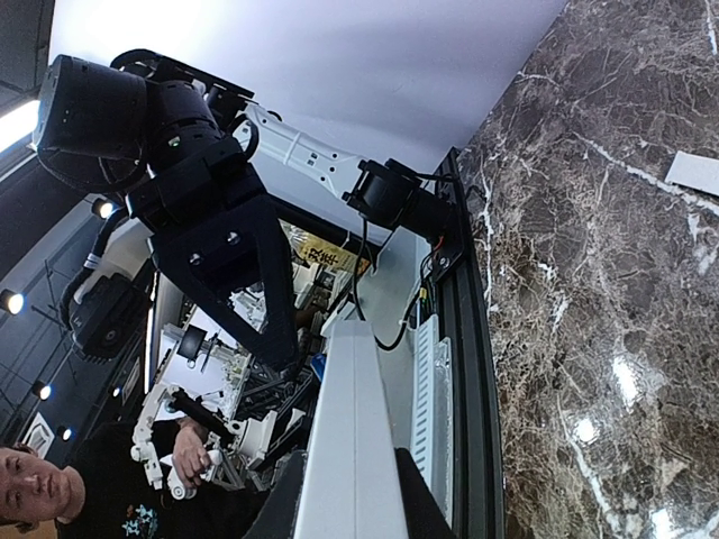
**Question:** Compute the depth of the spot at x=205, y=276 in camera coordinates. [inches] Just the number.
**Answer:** 7.4

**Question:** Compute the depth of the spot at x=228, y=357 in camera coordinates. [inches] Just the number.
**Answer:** 125.1

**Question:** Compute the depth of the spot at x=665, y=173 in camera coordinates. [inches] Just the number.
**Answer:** 7.9

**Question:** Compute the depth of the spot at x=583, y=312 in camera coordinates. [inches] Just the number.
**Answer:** 9.5

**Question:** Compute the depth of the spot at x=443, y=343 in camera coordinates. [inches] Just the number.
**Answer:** 16.1

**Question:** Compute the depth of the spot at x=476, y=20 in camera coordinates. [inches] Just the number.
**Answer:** 19.9

